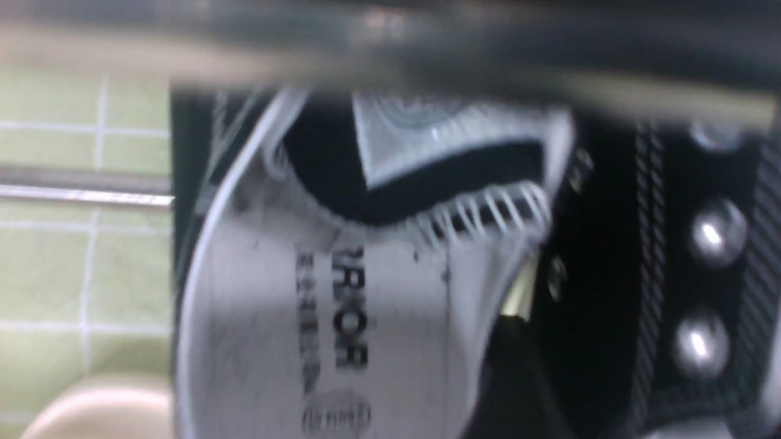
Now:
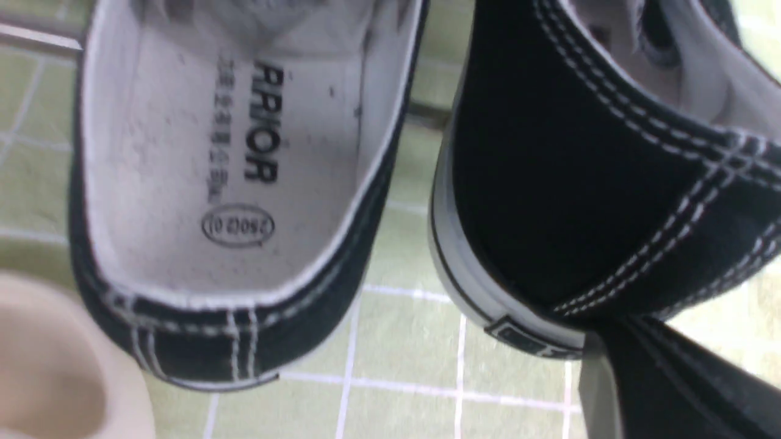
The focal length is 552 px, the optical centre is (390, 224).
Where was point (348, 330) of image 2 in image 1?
hidden
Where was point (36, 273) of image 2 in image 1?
[150, 366]
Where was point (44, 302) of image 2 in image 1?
[167, 412]
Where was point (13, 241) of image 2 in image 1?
[122, 337]
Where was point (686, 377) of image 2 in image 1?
on the gripper
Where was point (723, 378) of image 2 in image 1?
on the gripper
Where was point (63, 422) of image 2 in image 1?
out of view
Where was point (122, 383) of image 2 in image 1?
out of view
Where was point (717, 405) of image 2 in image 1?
on the gripper
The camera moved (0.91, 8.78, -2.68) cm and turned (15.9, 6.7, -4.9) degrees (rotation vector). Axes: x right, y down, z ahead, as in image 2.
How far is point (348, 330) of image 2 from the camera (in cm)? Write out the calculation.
In image 1: hidden, so can't triangulate
Depth by eye ≈ 23.6 cm
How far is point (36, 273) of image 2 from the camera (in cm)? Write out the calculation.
In image 1: (150, 366)
Lens distortion: small
With the camera's turn undone = (150, 366) rotated by (-15.9, -6.7, 4.9) degrees = (12, 534)
Parallax in y = 534 - 273 = 261 px
Pixels from centre = 534 - 224 = 310 px
Depth = (focal length * move down - pixels from centre * move ahead) / parallax = (552 * 8.78 - 310 * (-2.68)) / 261 = (4846.56 - (-830.8)) / 261 = 5677.36 / 261 = 21.8 cm
